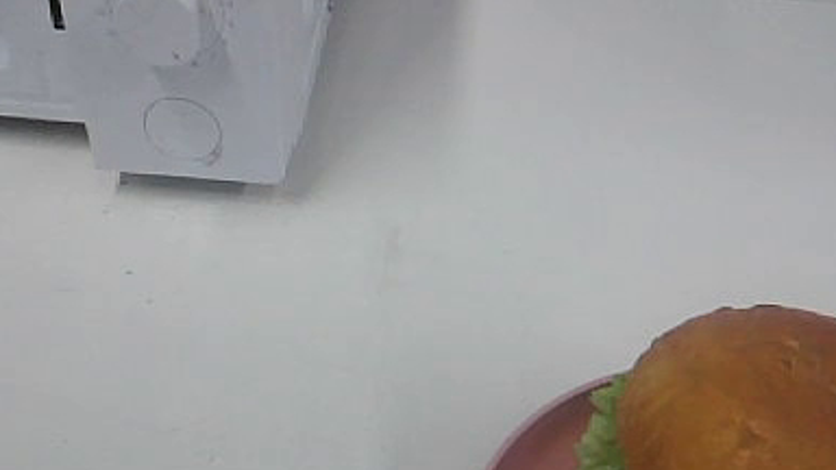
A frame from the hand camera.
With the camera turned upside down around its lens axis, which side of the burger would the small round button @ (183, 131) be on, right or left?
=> right
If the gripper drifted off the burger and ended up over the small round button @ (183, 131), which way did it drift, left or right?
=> left
